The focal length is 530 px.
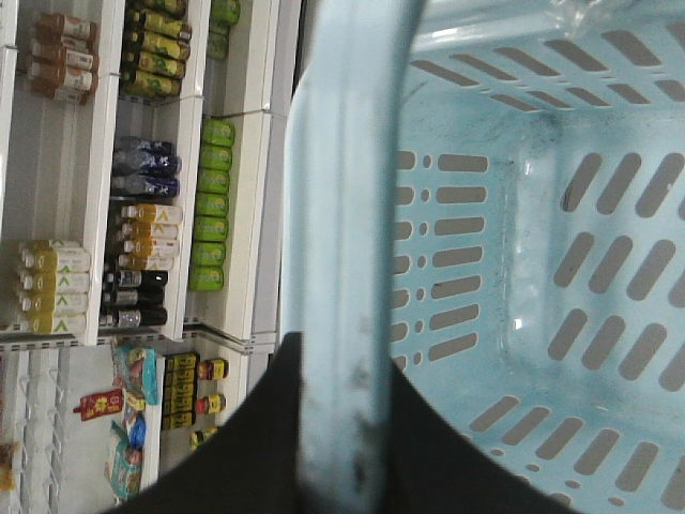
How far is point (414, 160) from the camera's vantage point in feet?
0.874

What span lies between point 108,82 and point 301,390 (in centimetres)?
185.3

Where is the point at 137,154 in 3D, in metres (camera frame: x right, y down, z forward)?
(-0.676, -0.279, 1.852)

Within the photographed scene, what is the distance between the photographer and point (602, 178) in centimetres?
27.7

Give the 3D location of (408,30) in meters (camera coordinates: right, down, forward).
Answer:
(0.012, -0.033, 0.086)

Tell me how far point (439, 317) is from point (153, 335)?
79.53 inches

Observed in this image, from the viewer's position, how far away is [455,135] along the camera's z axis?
0.267 meters

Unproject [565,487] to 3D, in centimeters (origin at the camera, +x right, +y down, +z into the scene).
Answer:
(10.2, 11.0, 23.3)

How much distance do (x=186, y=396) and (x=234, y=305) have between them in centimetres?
46.9

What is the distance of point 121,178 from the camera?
6.029 feet

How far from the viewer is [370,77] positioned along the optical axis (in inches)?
3.33

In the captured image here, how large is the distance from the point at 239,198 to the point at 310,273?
2056 millimetres

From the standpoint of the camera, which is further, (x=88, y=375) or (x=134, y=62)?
(x=88, y=375)

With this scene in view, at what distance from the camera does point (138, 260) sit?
1.844 metres

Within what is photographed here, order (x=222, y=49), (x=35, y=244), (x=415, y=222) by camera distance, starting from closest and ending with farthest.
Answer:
1. (x=415, y=222)
2. (x=35, y=244)
3. (x=222, y=49)

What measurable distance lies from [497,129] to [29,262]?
169.4 cm

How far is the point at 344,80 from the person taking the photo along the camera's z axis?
3.37 inches

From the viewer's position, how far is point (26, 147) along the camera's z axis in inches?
73.01

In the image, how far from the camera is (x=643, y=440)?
0.255 metres

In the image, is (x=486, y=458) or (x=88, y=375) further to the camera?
(x=88, y=375)

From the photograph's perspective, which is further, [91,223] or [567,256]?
[91,223]

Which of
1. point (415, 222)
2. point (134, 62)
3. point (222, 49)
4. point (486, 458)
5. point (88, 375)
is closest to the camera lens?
point (486, 458)

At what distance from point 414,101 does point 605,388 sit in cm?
18.3
